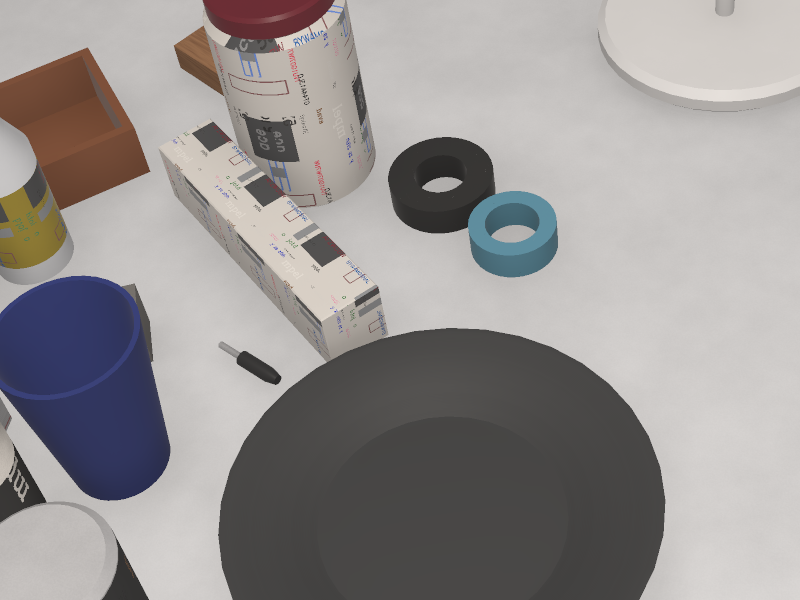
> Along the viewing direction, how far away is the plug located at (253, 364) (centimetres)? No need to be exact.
81
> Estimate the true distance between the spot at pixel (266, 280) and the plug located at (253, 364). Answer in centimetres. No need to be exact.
5
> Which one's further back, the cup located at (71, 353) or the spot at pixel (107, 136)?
spot at pixel (107, 136)
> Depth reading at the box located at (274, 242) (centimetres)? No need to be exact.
82
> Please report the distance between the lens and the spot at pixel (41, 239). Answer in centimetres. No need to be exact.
87
